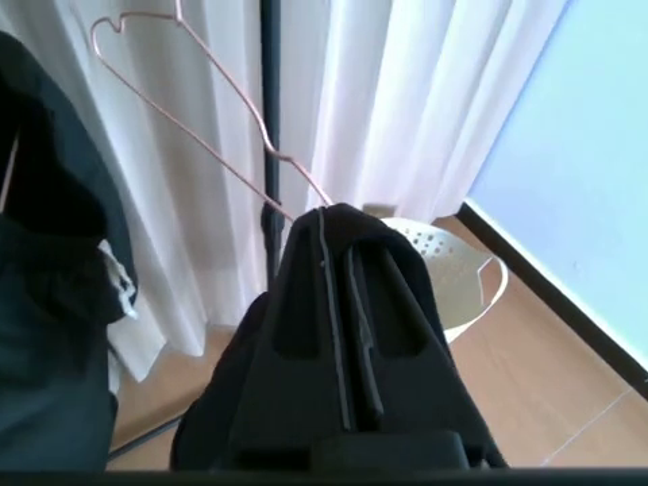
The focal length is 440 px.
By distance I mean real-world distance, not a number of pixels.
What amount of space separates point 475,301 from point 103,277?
38.53 inches

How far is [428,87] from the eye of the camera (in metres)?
1.067

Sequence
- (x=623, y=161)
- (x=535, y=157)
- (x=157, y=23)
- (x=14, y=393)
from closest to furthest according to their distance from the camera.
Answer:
(x=14, y=393) → (x=157, y=23) → (x=623, y=161) → (x=535, y=157)

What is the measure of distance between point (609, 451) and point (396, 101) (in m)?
1.119

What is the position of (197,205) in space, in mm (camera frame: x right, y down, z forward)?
(-267, -79, 922)

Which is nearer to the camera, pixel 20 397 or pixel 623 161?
pixel 20 397

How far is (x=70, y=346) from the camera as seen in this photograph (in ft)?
1.257

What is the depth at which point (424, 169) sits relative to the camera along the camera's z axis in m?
1.375

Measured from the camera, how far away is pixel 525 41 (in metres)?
1.179

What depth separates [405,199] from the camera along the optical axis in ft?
4.789

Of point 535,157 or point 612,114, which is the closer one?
point 612,114

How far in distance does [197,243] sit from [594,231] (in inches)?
43.64

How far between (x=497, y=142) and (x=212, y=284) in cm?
102.7

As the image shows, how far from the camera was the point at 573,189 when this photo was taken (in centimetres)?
132.5

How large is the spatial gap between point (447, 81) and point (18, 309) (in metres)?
1.042

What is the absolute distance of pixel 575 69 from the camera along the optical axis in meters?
1.192

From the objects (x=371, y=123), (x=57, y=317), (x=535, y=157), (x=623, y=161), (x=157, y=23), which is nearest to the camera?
(x=57, y=317)

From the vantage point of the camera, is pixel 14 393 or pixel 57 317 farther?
pixel 57 317

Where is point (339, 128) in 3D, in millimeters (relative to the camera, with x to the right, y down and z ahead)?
(34, -260, 1012)

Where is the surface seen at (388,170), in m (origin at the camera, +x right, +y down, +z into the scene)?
(0.180, -0.205, 1.270)

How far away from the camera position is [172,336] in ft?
3.937

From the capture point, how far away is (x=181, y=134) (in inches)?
30.39

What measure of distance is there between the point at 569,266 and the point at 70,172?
1445 millimetres
